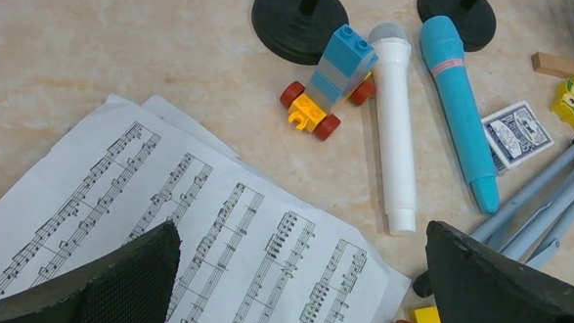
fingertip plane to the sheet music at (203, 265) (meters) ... 0.08
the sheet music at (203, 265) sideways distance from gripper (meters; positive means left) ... 0.08
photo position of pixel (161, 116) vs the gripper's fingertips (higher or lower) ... higher
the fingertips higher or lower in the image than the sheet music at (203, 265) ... higher
